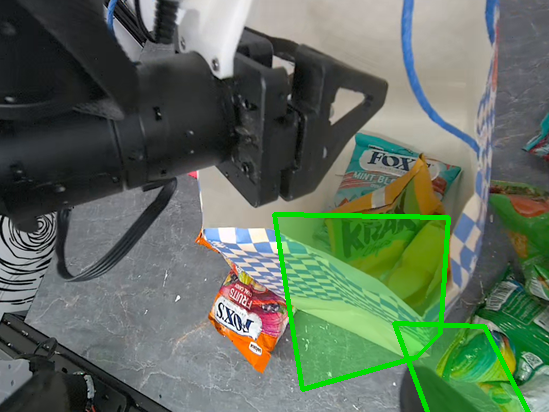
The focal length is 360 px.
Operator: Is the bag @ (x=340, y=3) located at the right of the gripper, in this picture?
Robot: Yes.
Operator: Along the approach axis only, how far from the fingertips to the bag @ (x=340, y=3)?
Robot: 13.3 in.
